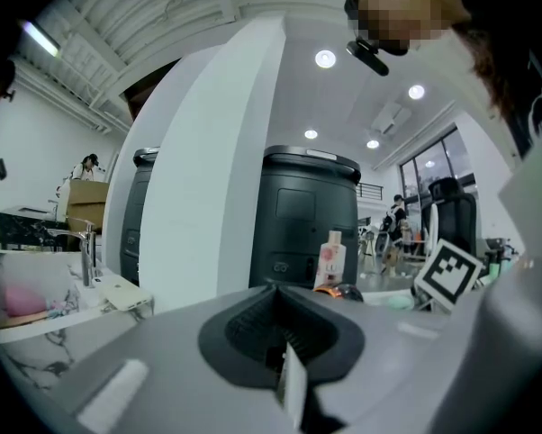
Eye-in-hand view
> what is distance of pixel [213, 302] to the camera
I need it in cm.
7.3 cm
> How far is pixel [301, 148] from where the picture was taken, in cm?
49.9 cm
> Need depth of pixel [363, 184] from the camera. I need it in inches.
222.6 in
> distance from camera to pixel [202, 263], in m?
0.214 m
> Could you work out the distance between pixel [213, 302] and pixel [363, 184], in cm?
732.0 cm
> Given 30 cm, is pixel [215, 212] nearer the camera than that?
yes
